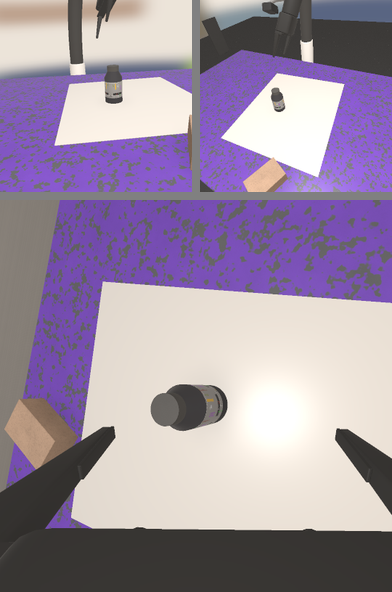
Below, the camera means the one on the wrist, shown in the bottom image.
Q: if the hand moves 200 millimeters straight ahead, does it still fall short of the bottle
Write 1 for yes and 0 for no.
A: 0
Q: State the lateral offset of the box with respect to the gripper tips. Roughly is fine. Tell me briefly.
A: From here, 262 millimeters to the left.
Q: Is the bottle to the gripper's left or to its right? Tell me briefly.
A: Hmm, left.
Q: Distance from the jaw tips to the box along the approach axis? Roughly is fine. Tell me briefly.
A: 236 millimeters forward.
